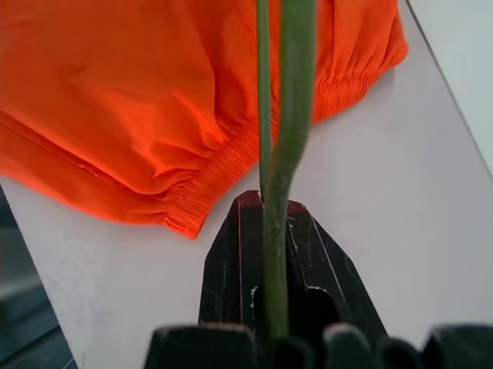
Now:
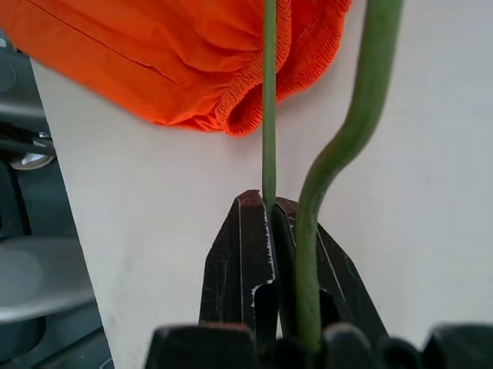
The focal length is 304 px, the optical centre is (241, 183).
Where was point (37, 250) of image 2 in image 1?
out of view
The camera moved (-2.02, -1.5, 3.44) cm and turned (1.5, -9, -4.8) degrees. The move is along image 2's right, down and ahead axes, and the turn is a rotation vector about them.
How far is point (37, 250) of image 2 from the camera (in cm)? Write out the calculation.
Match in image 1: out of view, so can't triangulate
Depth ~ 39.8 cm
